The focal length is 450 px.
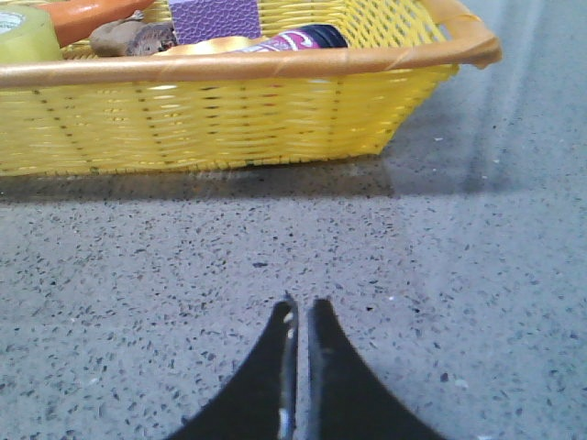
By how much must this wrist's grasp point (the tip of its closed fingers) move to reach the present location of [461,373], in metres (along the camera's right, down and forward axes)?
(0.055, 0.023, 0.034)

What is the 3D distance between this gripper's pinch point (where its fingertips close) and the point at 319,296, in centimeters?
6.3

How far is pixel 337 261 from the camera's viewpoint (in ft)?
0.639

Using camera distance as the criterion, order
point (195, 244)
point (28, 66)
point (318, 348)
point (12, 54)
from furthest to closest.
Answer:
point (12, 54)
point (195, 244)
point (28, 66)
point (318, 348)

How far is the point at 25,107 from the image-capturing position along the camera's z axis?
0.191 m

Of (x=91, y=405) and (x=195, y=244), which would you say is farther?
(x=195, y=244)

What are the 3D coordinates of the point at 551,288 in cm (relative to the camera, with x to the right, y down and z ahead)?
(10.1, 3.1, 17.9)

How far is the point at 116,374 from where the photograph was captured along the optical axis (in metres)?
0.156

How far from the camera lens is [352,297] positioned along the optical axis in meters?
0.179

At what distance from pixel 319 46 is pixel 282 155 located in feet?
0.216

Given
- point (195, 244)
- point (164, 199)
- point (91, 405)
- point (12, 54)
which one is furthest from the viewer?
point (12, 54)

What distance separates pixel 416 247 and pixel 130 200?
146mm

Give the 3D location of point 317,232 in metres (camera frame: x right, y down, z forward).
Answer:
(0.010, 0.010, 0.211)

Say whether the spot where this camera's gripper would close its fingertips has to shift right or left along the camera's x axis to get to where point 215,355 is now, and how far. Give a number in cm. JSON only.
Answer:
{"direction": "left", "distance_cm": 2.9}

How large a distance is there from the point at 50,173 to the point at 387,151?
7.39 inches

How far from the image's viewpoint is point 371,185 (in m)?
0.238

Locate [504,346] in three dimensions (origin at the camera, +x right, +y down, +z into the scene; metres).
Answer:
(0.073, 0.048, 0.159)

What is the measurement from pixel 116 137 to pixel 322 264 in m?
0.112

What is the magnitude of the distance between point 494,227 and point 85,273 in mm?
184

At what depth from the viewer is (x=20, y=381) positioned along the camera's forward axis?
0.509 feet

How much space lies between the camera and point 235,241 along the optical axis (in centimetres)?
20.7

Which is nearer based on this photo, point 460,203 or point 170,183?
point 460,203

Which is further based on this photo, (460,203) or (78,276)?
(460,203)

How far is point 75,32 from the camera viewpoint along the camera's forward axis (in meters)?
0.377

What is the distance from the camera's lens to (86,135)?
20.9 cm

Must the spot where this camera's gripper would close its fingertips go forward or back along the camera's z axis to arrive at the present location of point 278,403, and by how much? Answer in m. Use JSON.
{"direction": "back", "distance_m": 0.046}

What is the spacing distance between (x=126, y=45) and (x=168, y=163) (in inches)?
6.71
